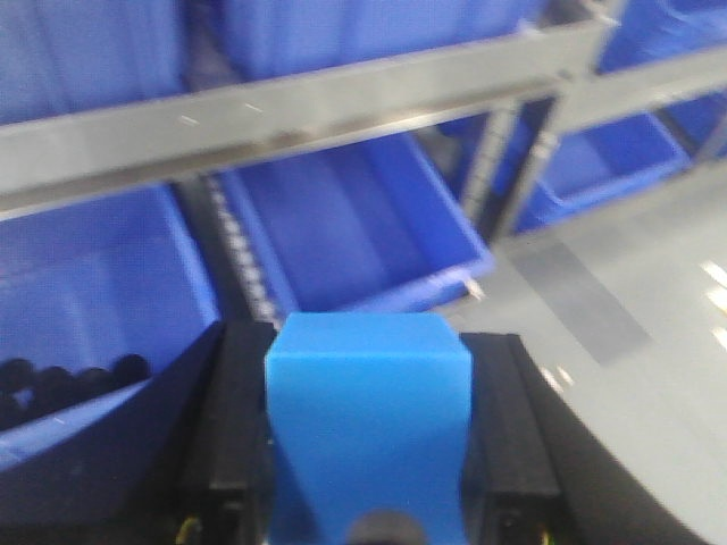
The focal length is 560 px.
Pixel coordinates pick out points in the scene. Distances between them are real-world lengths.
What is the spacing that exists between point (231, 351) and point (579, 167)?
1.591m

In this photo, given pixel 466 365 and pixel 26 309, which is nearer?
pixel 466 365

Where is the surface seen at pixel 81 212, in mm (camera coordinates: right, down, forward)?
(-433, -56, 909)

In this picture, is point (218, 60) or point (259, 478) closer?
point (259, 478)

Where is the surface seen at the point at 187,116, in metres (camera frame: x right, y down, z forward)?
(-0.160, -0.130, 0.556)

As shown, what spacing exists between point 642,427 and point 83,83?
1.210 metres

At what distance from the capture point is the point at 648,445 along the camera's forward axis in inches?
45.87

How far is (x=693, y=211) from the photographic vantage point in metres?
1.528

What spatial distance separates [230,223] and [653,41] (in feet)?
2.677

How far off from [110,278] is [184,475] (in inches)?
38.87

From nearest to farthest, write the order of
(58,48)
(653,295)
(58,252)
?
(58,48) < (58,252) < (653,295)

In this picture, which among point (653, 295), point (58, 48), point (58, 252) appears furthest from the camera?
point (653, 295)

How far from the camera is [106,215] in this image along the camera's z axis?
94.8 cm

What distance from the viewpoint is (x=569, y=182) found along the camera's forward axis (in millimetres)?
1515

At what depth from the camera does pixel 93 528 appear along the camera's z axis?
0.057 metres

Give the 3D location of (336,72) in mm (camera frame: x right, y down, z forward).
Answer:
(-14, -186, 594)

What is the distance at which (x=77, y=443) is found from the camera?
75 mm

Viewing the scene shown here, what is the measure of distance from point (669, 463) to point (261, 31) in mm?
1159

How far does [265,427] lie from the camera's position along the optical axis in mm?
92

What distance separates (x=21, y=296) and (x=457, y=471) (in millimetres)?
1030

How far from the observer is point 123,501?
6.2cm

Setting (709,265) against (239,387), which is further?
(709,265)

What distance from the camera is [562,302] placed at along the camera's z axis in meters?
1.323
